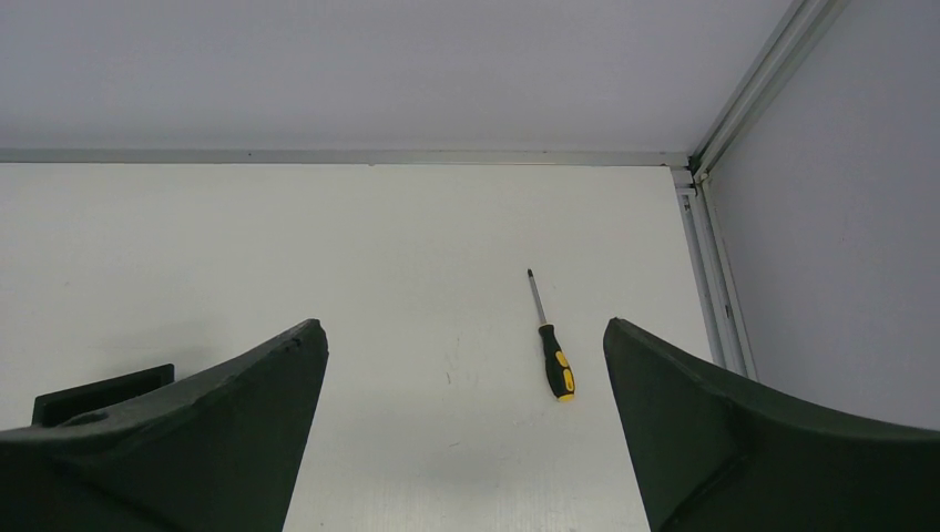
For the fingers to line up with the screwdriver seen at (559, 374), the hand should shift 92 mm to the right.
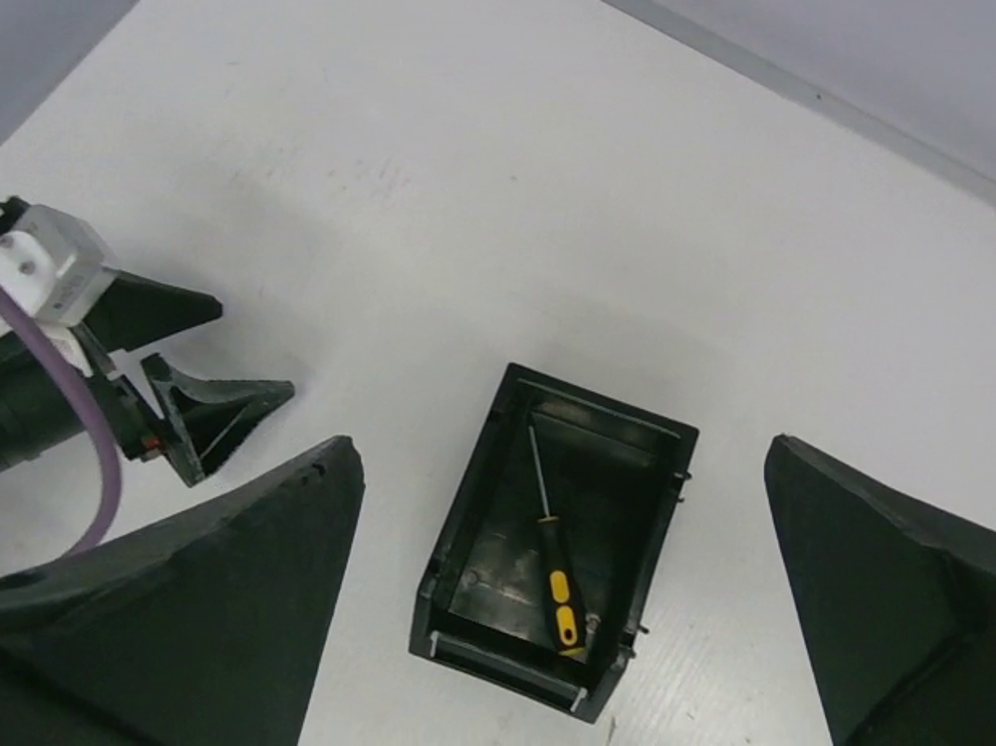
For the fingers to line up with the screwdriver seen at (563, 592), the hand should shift 4 mm to the left.
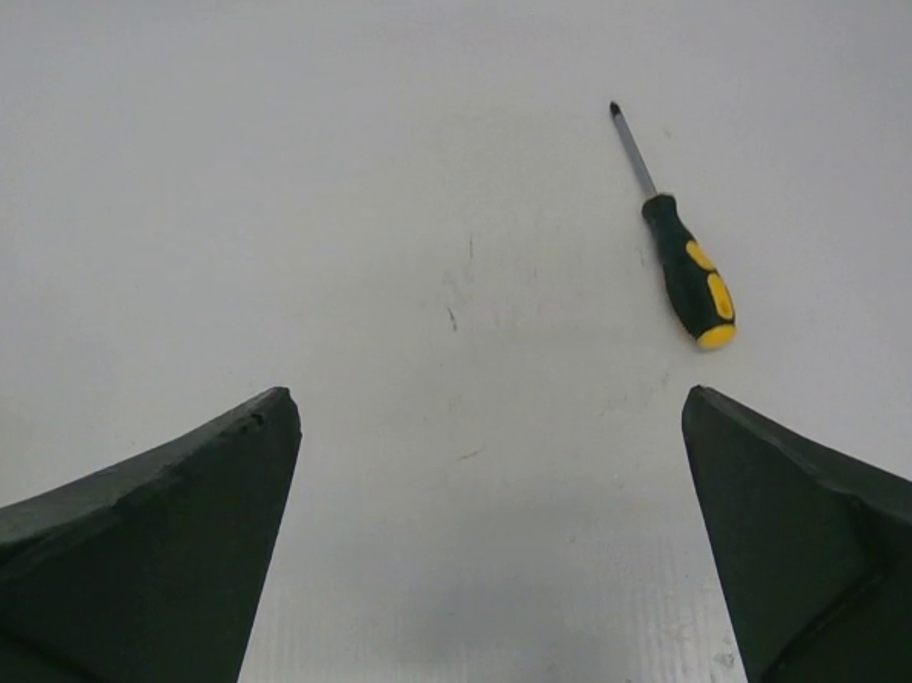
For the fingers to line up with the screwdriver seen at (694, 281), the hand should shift 91 mm to the right.
